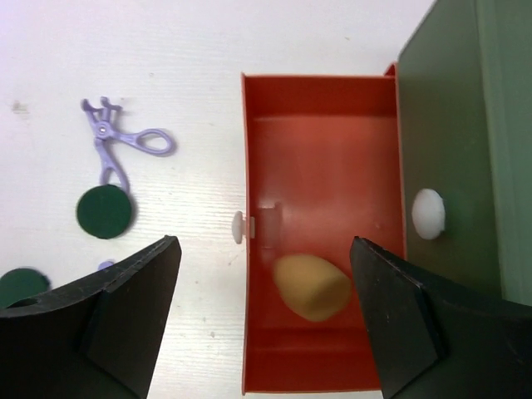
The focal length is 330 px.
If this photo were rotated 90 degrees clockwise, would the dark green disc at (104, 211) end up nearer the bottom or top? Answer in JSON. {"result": "top"}
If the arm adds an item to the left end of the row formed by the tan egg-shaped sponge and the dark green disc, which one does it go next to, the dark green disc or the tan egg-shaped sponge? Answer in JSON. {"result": "the dark green disc"}
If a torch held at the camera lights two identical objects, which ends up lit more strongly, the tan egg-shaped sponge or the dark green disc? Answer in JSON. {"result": "the tan egg-shaped sponge"}
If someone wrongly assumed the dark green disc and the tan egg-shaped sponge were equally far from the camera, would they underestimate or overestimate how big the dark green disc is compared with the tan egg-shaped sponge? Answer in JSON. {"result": "underestimate"}
